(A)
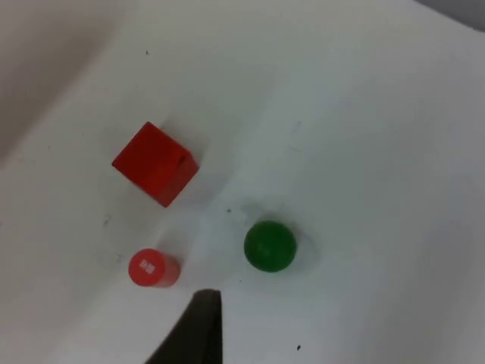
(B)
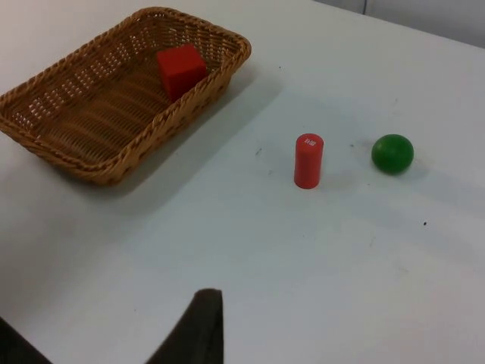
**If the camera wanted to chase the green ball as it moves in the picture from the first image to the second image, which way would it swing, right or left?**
right

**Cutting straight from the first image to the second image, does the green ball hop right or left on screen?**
right

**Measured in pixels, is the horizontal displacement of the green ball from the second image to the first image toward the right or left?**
left

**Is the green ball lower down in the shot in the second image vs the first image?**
no

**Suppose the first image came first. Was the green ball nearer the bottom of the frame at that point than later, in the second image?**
yes

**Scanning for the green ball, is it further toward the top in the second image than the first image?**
yes

